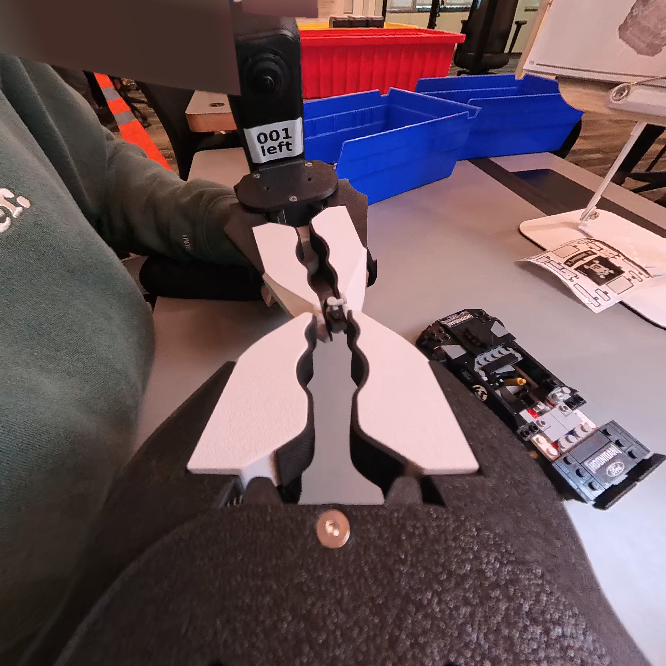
**Question:** Estimate the distance between the camera and the surface at (341, 197). Answer in a sentence.
**Answer:** The depth of the surface at (341, 197) is 195 mm.

**Question:** Which is farther out, the surface at (335, 485) or the surface at (416, 355)? Answer in a sentence.
**Answer:** Ranking the surface at (335, 485) and the surface at (416, 355) by depth, the farther comes out as the surface at (335, 485).

**Question:** Give me the direct distance from the surface at (596, 271) to the surface at (341, 197). Answer in a sentence.
**Answer:** The surface at (596, 271) and the surface at (341, 197) sit about 323 mm from each other.

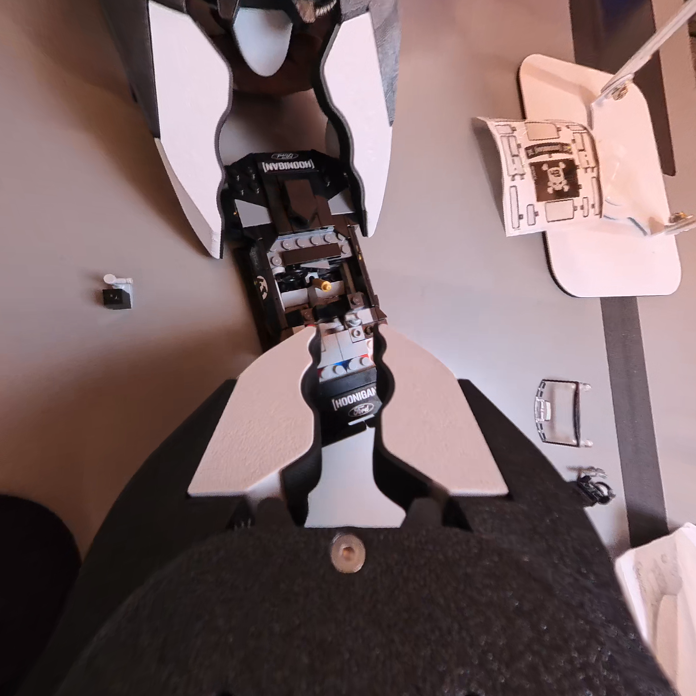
**Question:** Estimate the distance between the camera and the surface at (679, 397). Answer in a sentence.
**Answer:** The depth of the surface at (679, 397) is 275 mm.

**Question:** Which is farther out, the surface at (615, 235) or the surface at (398, 679)? Answer in a sentence.
**Answer:** Ranking the surface at (615, 235) and the surface at (398, 679) by depth, the farther comes out as the surface at (615, 235).

**Question:** Give me the direct distance from the surface at (679, 397) to the surface at (508, 372). Answer in a sentence.
**Answer:** The surface at (679, 397) and the surface at (508, 372) sit about 200 mm from each other.

